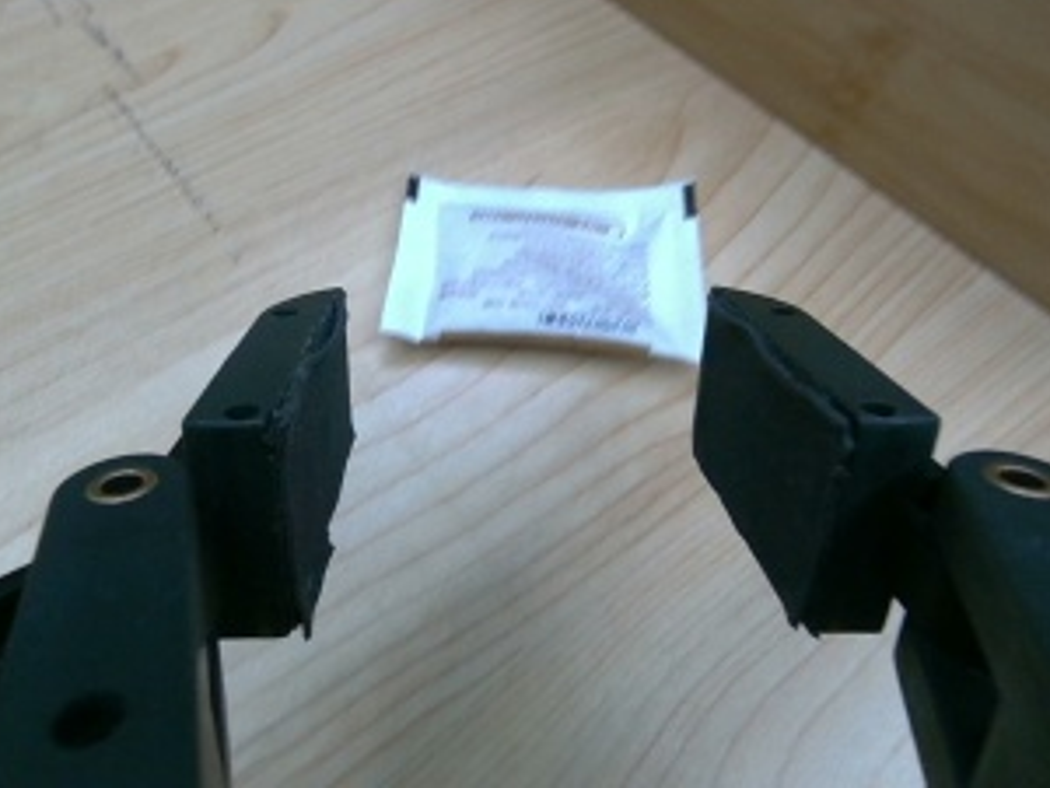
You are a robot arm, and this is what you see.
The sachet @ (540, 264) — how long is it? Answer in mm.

66 millimeters

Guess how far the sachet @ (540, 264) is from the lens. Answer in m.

0.163 meters

